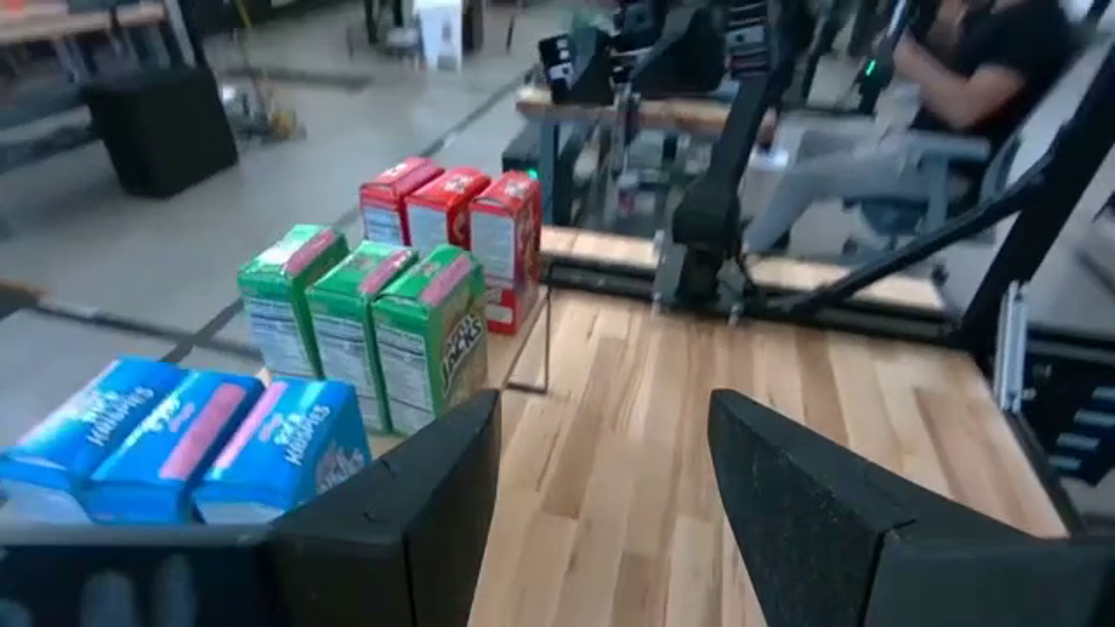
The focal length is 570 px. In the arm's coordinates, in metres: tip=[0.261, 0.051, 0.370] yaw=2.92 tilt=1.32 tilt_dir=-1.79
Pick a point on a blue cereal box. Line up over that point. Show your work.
Blue cereal box: at (148, 476)
Where the gripper would land: below the picture
Error right in the picture ≈ -0.176 m
Error up in the picture ≈ 0.069 m
Picture right, in the arm's axes = (cos(yaw), sin(yaw)) = (cos(2.92), sin(2.92)) = (-0.976, 0.220)
Picture up, in the arm's axes = (-sin(yaw), cos(yaw)) = (-0.220, -0.976)
Move = error right × picture right + error up × picture up = -0.176 × (-0.976, 0.220) + 0.069 × (-0.220, -0.976) = (0.157, -0.106) m
New position = tip + move = (0.261, 0.051) + (0.157, -0.106) = (0.418, -0.055) m
Length of the move = √(0.157² + (-0.106)²) = 0.189 m
Lined up to begin with (within 0.02 m)? 0.189 ≥ 0.02, so no
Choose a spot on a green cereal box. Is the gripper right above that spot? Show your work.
Green cereal box: at (427, 310)
Where the gripper would land: below the picture
Error right in the picture ≈ -0.090 m
Error up in the picture ≈ 0.197 m
Picture right, in the arm's axes = (cos(yaw), sin(yaw)) = (cos(2.92), sin(2.92)) = (-0.976, 0.220)
Picture up, in the arm's axes = (-sin(yaw), cos(yaw)) = (-0.220, -0.976)
Move = error right × picture right + error up × picture up = -0.090 × (-0.976, 0.220) + 0.197 × (-0.220, -0.976) = (0.044, -0.212) m
New position = tip + move = (0.261, 0.051) + (0.044, -0.212) = (0.305, -0.161) m
Length of the move = √(0.044² + (-0.212)²) = 0.217 m
Lined up (within 0.02 m)? 0.217 ≥ 0.02, so no
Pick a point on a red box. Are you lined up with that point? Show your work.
Red box: at (396, 183)
Where the gripper would land: below the picture
Error right in the picture ≈ -0.151 m
Error up in the picture ≈ 0.373 m
Picture right, in the arm's axes = (cos(yaw), sin(yaw)) = (cos(2.92), sin(2.92)) = (-0.976, 0.220)
Picture up, in the arm's axes = (-sin(yaw), cos(yaw)) = (-0.220, -0.976)
Move = error right × picture right + error up × picture up = -0.151 × (-0.976, 0.220) + 0.373 × (-0.220, -0.976) = (0.065, -0.397) m
New position = tip + move = (0.261, 0.051) + (0.065, -0.397) = (0.326, -0.346) m
Length of the move = √(0.065² + (-0.397)²) = 0.402 m
Lined up (within 0.02 m)? 0.402 ≥ 0.02, so no
